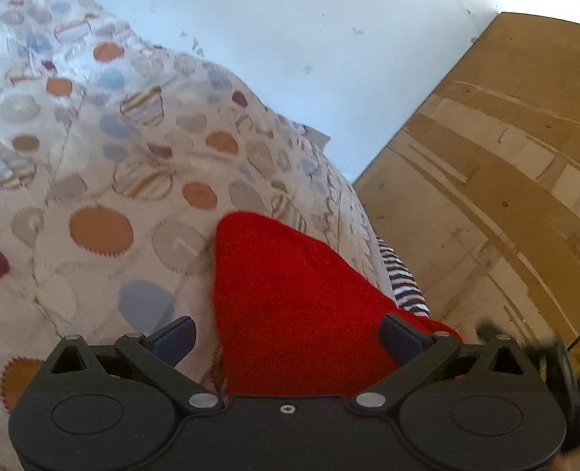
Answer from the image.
Camera distance of the striped cloth at (403,280)? Report lengths in centimeters. Close to 71.1 centimetres.
Depth estimate for the patterned bedcover at (93,177), please. Report lengths in centimeters. 25.0 centimetres or so.
Estimate the distance that separates the point at (239,64) and the striped cloth at (403,280). Report lengths in centimeters. They're about 118.2 centimetres apart.
How far is the wooden panel at (494,158) from where the picture was taken? Report lengths in centimeters. Roughly 87.6 centimetres.
From the camera's point of view, is the point at (490,299) more than 200 centimetres away? Return a boolean. false
From this vantage point, how far off is the point at (239,64)? Report lengths in centimeters. Roughly 118.1 centimetres from the viewpoint.
Which one is deeper in the image, the point at (306,223) or the point at (261,34)? The point at (261,34) is more distant.
